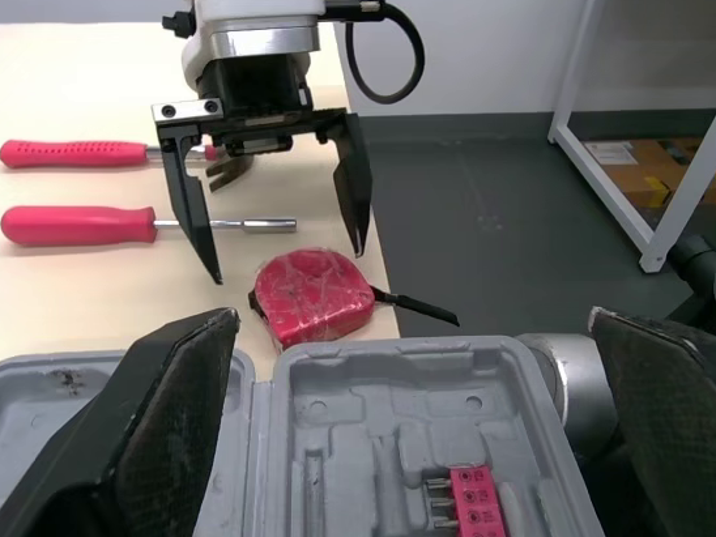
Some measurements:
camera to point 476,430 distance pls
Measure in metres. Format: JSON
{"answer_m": 0.208}
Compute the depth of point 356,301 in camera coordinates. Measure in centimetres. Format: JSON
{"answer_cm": 26.5}
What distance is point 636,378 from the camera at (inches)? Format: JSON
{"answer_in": 3.3}
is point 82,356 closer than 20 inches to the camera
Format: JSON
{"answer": true}
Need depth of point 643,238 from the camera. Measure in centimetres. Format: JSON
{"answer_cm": 132.3}
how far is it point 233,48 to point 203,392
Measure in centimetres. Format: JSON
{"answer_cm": 15.9}
